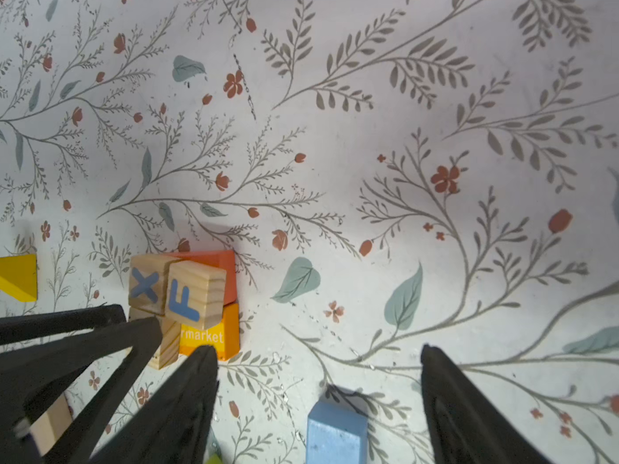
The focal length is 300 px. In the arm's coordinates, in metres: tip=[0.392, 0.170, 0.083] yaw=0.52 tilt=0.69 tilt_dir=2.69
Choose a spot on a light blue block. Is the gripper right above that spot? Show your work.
Light blue block: pixel (337, 442)
Spot straight below the gripper: (369, 308)
Error right in the image ≈ -0.015 m
Error up in the image ≈ -0.058 m
Image right, in the arm's axes = (cos(yaw), sin(yaw)) = (cos(0.52), sin(0.52)) = (0.868, 0.497)
Image up, in the arm's axes = (-sin(yaw), cos(yaw)) = (-0.497, 0.868)
Move = error right × image right + error up × image up = -0.015 × (0.868, 0.497) + (-0.058) × (-0.497, 0.868) = (0.016, -0.058) m
New position = tip + move = (0.392, 0.170) + (0.016, -0.058) = (0.408, 0.112) m
Length of the move = √(0.016² + (-0.058)²) = 0.060 m
Lined up (within 0.02 m)? 0.060 ≥ 0.02, so no
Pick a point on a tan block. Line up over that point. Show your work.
Tan block: pixel (149, 265)
Spot straight below the gripper: (369, 308)
Error right in the image ≈ -0.127 m
Error up in the image ≈ 0.018 m
Image right, in the arm's axes = (cos(yaw), sin(yaw)) = (cos(0.52), sin(0.52)) = (0.868, 0.497)
Image up, in the arm's axes = (-sin(yaw), cos(yaw)) = (-0.497, 0.868)
Move = error right × image right + error up × image up = -0.127 × (0.868, 0.497) + 0.018 × (-0.497, 0.868) = (-0.119, -0.047) m
New position = tip + move = (0.392, 0.170) + (-0.119, -0.047) = (0.273, 0.123) m
Length of the move = √((-0.119)² + (-0.047)²) = 0.128 m
Lined up before moving (within 0.02 m)? 0.128 ≥ 0.02, so no
